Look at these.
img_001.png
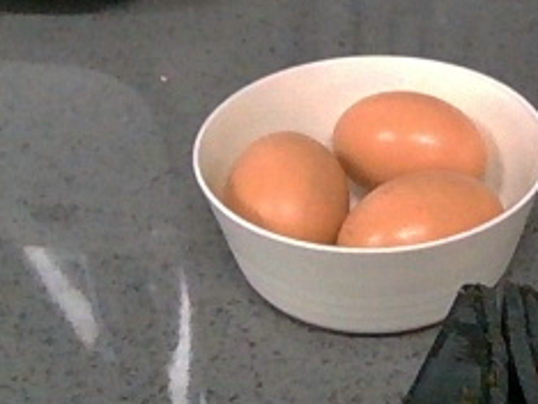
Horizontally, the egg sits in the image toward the right.
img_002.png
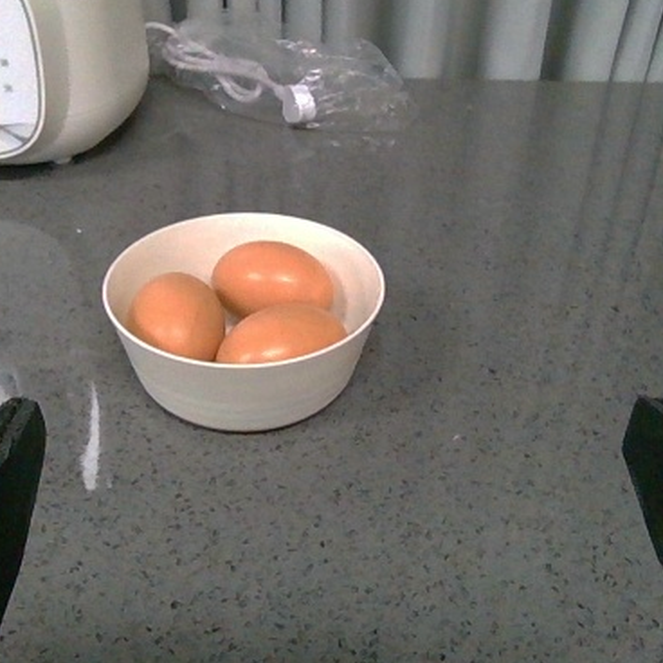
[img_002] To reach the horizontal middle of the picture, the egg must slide right.
